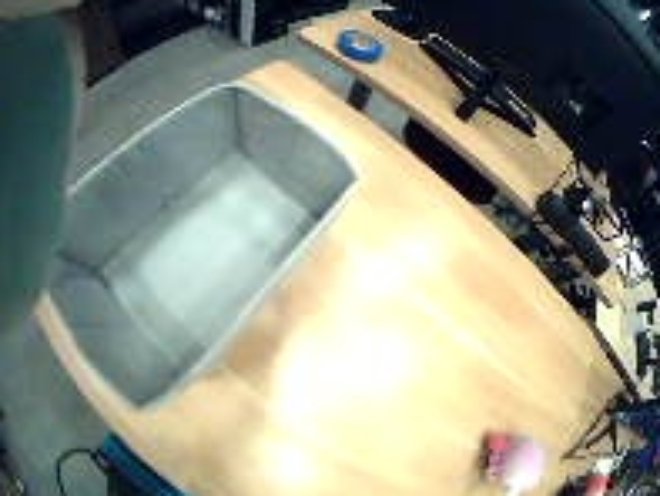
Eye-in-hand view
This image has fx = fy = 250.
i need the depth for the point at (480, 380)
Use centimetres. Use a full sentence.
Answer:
The camera sees the point at (480, 380) at a depth of 40.6 cm.
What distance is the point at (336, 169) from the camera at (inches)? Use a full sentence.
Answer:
The point at (336, 169) appears at a camera distance of 12.2 in.
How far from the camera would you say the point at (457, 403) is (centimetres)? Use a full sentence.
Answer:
The distance between the lens and the point at (457, 403) is 38.4 cm.
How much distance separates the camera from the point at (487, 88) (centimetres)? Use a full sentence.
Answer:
The point at (487, 88) appears at a camera distance of 44.0 cm.
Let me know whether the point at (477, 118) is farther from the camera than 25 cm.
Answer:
yes
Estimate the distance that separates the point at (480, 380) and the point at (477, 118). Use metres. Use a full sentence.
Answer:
From the point at (480, 380) to the point at (477, 118) it is 0.612 m.
